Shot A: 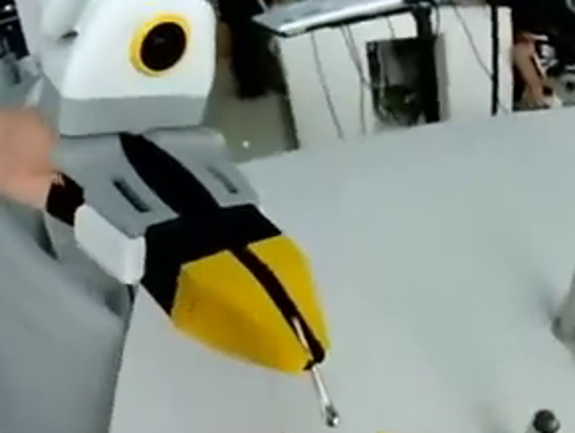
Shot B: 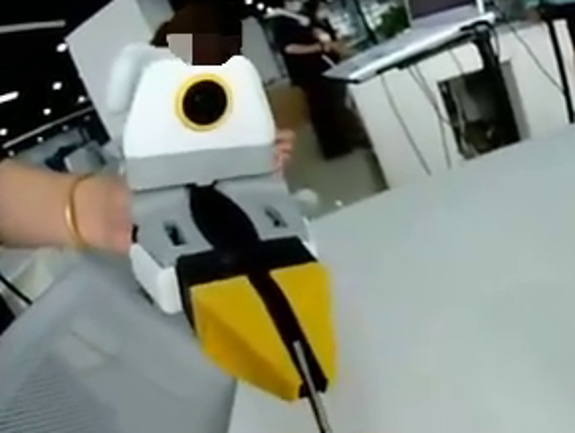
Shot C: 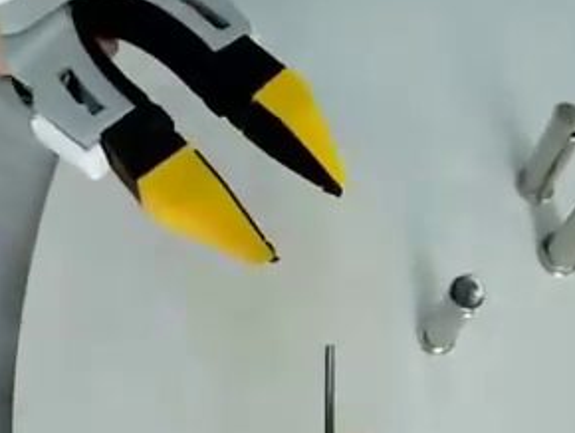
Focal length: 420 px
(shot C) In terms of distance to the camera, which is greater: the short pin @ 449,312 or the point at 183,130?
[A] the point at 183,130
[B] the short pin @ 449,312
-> A
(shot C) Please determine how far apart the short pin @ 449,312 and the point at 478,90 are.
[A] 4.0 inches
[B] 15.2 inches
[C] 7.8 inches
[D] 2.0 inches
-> C
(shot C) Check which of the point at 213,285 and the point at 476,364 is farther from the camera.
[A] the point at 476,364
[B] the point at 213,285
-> B
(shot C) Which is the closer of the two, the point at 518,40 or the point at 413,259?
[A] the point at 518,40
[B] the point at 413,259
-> B
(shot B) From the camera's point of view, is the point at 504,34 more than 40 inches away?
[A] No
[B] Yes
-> B
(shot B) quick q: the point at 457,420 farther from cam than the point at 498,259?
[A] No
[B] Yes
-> A
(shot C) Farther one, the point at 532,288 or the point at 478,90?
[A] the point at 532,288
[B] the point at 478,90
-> B
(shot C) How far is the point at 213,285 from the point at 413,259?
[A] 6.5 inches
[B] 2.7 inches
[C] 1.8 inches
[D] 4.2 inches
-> D
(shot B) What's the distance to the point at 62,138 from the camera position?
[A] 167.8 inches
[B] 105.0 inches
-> A
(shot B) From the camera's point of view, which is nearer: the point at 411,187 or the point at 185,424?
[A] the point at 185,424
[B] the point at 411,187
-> A
